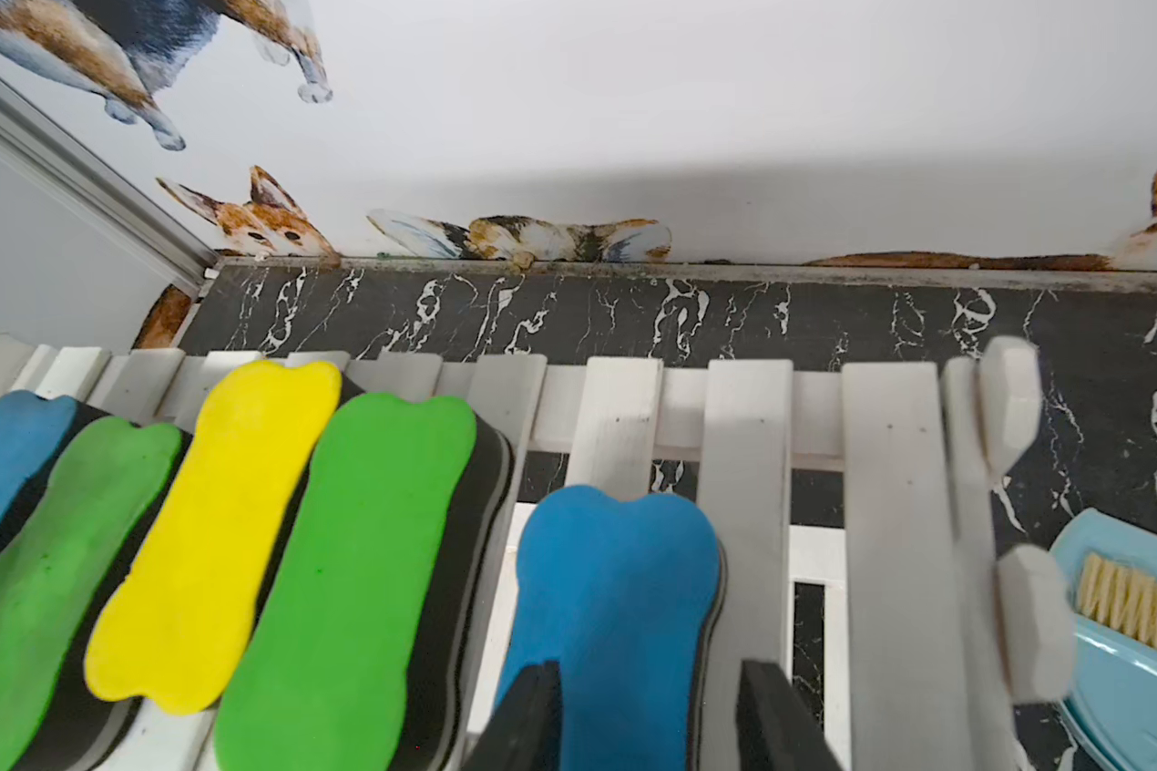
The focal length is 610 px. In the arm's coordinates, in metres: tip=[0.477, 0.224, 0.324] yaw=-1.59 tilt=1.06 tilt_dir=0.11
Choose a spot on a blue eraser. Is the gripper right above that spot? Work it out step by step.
Blue eraser: at (619, 566)
Going straight down, the gripper lands at: (656, 694)
Gap right in the image ≈ -0.006 m
Gap up in the image ≈ 0.019 m
Image right, in the arm's axes = (cos(yaw), sin(yaw)) = (cos(-1.59), sin(-1.59)) = (-0.019, -1.000)
Image up, in the arm's axes = (-sin(yaw), cos(yaw)) = (1.000, -0.019)
Move = gap right × image right + gap up × image up = -0.006 × (-0.019, -1.000) + 0.019 × (1.000, -0.019) = (0.019, 0.006) m
Goal = tip + move = (0.477, 0.224) + (0.019, 0.006) = (0.496, 0.230) m
Distance to move = √(0.019² + 0.006²) = 0.01992 m
Lined up (within 0.02 m)? 0.01992 < 0.02, so yes
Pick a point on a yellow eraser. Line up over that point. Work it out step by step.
Yellow eraser: at (169, 638)
Going straight down, the gripper lands at: (656, 694)
Gap right in the image ≈ -0.102 m
Gap up in the image ≈ 0.011 m
Image right, in the arm's axes = (cos(yaw), sin(yaw)) = (cos(-1.59), sin(-1.59)) = (-0.019, -1.000)
Image up, in the arm's axes = (-sin(yaw), cos(yaw)) = (1.000, -0.019)
Move = gap right × image right + gap up × image up = -0.102 × (-0.019, -1.000) + 0.011 × (1.000, -0.019) = (0.013, 0.102) m
Goal = tip + move = (0.477, 0.224) + (0.013, 0.102) = (0.490, 0.326) m
Distance to move = √(0.013² + 0.102²) = 0.103 m
Lined up before moving (within 0.02 m)? 0.103 ≥ 0.02, so no
